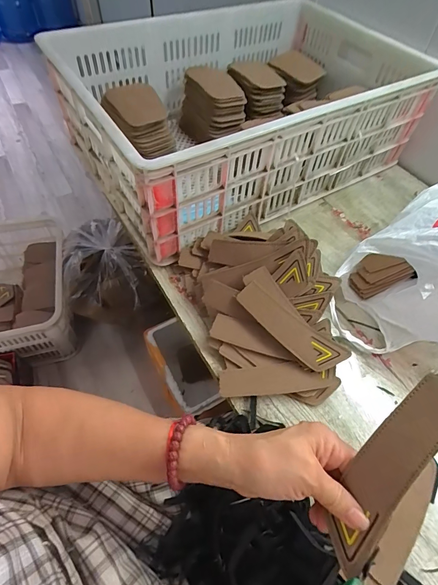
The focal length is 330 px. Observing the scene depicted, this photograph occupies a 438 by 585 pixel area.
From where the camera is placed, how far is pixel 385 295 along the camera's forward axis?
0.524 m

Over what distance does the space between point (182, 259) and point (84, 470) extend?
1.074 ft

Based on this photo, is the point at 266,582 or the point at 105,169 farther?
the point at 105,169

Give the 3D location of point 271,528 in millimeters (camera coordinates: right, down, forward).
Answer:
(54, 242, 333)

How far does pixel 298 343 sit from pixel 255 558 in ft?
0.753

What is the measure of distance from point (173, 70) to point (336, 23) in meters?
0.386

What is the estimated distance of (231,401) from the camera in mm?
411

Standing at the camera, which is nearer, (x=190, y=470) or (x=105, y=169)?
(x=190, y=470)

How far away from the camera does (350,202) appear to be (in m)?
0.669

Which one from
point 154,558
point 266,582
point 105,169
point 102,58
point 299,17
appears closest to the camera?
point 266,582

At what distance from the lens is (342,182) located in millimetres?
688

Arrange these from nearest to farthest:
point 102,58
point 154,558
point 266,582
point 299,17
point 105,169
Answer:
point 266,582 < point 154,558 < point 105,169 < point 102,58 < point 299,17

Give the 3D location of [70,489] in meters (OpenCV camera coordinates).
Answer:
(-0.159, 0.210, 0.349)

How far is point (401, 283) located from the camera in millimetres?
533

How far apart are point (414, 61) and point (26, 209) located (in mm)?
1550

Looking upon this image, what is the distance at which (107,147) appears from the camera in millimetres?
495

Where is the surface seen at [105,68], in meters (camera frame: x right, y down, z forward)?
(-0.249, -0.488, 0.737)

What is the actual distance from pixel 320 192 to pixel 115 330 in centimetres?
74.7

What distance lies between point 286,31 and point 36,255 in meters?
1.022

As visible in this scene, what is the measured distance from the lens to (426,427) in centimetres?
23.5

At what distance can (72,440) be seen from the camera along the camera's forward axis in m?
0.267

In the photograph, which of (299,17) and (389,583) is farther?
(299,17)

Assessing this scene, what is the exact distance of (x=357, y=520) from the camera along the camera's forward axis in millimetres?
243
